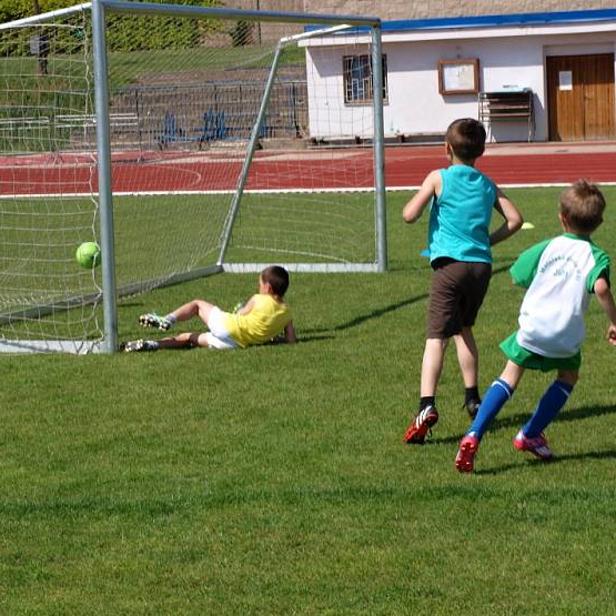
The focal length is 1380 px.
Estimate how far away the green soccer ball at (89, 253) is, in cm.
1167.2
